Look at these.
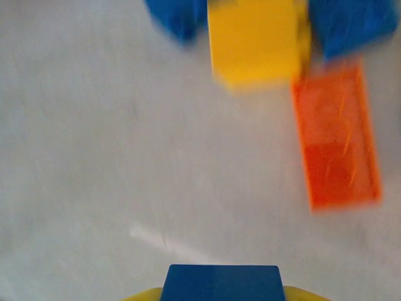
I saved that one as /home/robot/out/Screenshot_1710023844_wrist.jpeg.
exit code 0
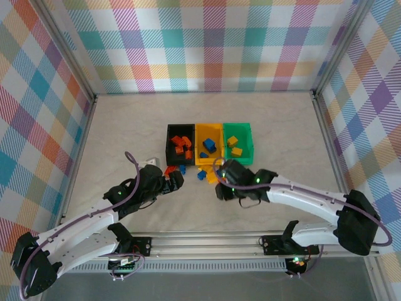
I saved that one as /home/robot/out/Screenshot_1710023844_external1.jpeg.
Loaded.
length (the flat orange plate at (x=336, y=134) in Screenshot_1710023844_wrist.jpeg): 0.063 meters.
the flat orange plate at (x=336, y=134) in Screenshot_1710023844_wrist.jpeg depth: 0.145 meters.
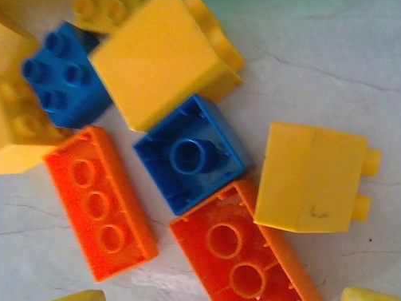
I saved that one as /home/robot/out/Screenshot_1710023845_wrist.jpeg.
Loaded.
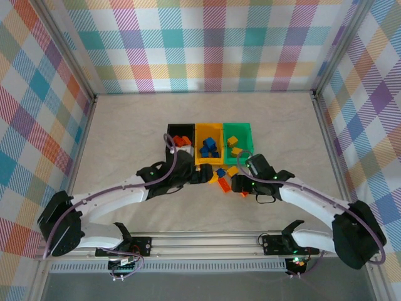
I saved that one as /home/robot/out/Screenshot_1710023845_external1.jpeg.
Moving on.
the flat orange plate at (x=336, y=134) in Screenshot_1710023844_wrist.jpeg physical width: 0.032 meters.
